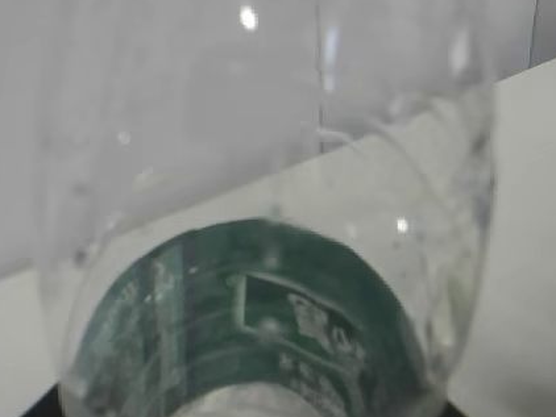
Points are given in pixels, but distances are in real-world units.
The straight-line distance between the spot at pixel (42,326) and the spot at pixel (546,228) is 11.7 inches.
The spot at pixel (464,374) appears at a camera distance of 11.5 inches.
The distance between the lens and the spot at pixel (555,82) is 25.3 inches.
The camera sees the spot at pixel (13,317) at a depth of 13.4 inches.
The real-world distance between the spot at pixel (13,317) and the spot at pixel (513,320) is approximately 10.1 inches.
